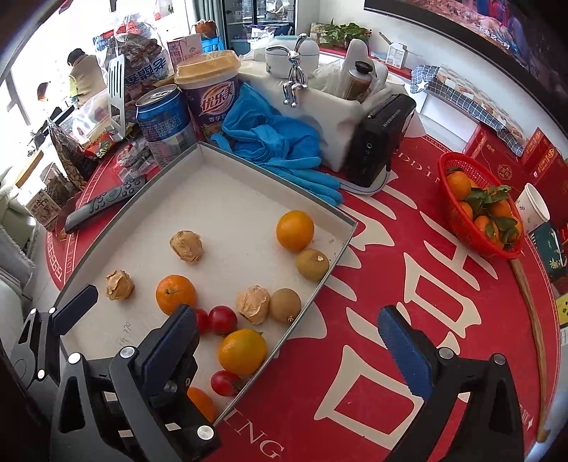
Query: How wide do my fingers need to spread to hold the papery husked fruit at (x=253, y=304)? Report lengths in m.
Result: 0.027 meters
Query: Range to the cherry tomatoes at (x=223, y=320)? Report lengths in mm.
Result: 152 millimeters
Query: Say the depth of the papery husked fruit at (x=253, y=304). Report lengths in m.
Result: 0.162 meters
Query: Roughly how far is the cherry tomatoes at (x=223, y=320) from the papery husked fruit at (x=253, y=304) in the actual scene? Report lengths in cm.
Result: 2.6 centimeters
